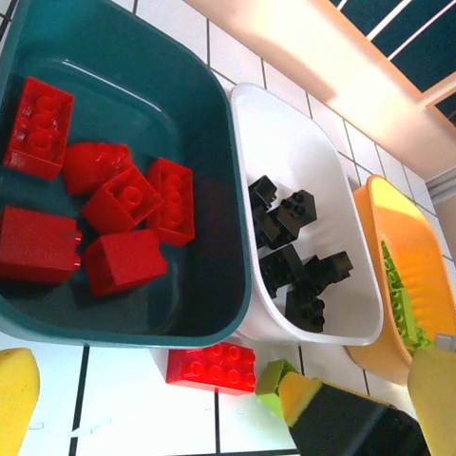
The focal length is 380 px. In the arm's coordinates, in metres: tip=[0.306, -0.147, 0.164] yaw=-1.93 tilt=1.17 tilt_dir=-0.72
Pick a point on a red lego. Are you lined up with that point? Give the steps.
Red lego: pixel (40, 133)
Going straight down, the gripper lands at: (31, 419)
Gap right in the picture ≈ -0.045 m, after correcting for the viewing angle (in raw pixels, the point is right of the landing spot)
Gap up in the picture ≈ 0.159 m
Picture right, in the arm's axes = (cos(yaw), sin(yaw)) = (cos(-1.93), sin(-1.93)) = (-0.352, -0.936)
Picture up, in the arm's axes = (-sin(yaw), cos(yaw)) = (0.936, -0.352)
Move = gap right · picture right + gap up · picture up = -0.045 · (-0.352, -0.936) + 0.159 · (0.936, -0.352) = (0.165, -0.014) m
New position = tip + move = (0.306, -0.147) + (0.165, -0.014) = (0.471, -0.161) m
Distance to move = √(0.165² + (-0.014)²) = 0.166 m
Lined up (within 0.02 m)? 0.166 ≥ 0.02, so no
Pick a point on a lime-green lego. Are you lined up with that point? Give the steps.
Lime-green lego: pixel (276, 370)
Going straight down, the gripper lands at: (31, 419)
Gap right in the picture ≈ 0.167 m
Gap up in the picture ≈ 0.045 m
Picture right, in the arm's axes = (cos(yaw), sin(yaw)) = (cos(-1.93), sin(-1.93)) = (-0.352, -0.936)
Picture up, in the arm's axes = (-sin(yaw), cos(yaw)) = (0.936, -0.352)
Move = gap right · picture right + gap up · picture up = 0.167 · (-0.352, -0.936) + 0.045 · (0.936, -0.352) = (-0.017, -0.172) m
New position = tip + move = (0.306, -0.147) + (-0.017, -0.172) = (0.289, -0.319) m
Distance to move = √((-0.017)² + (-0.172)²) = 0.173 m
Lined up (within 0.02 m)? 0.173 ≥ 0.02, so no
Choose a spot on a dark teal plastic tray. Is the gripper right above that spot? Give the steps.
Dark teal plastic tray: pixel (145, 94)
Going straight down, the gripper lands at: (31, 419)
Gap right in the picture ≈ 0.023 m
Gap up in the picture ≈ 0.261 m
Picture right, in the arm's axes = (cos(yaw), sin(yaw)) = (cos(-1.93), sin(-1.93)) = (-0.352, -0.936)
Picture up, in the arm's axes = (-sin(yaw), cos(yaw)) = (0.936, -0.352)
Move = gap right · picture right + gap up · picture up = 0.023 · (-0.352, -0.936) + 0.261 · (0.936, -0.352) = (0.236, -0.113) m
New position = tip + move = (0.306, -0.147) + (0.236, -0.113) = (0.542, -0.260) m
Distance to move = √(0.236² + (-0.113)²) = 0.262 m
Lined up (within 0.02 m)? 0.262 ≥ 0.02, so no
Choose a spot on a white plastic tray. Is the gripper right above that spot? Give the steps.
White plastic tray: pixel (282, 144)
Going straight down, the gripper lands at: (31, 419)
Gap right in the picture ≈ 0.189 m
Gap up in the picture ≈ 0.294 m
Picture right, in the arm's axes = (cos(yaw), sin(yaw)) = (cos(-1.93), sin(-1.93)) = (-0.352, -0.936)
Picture up, in the arm's axes = (-sin(yaw), cos(yaw)) = (0.936, -0.352)
Move = gap right · picture right + gap up · picture up = 0.189 · (-0.352, -0.936) + 0.294 · (0.936, -0.352) = (0.209, -0.280) m
New position = tip + move = (0.306, -0.147) + (0.209, -0.280) = (0.515, -0.427) m
Distance to move = √(0.209² + (-0.280)²) = 0.349 m
Lined up (within 0.02 m)? 0.349 ≥ 0.02, so no
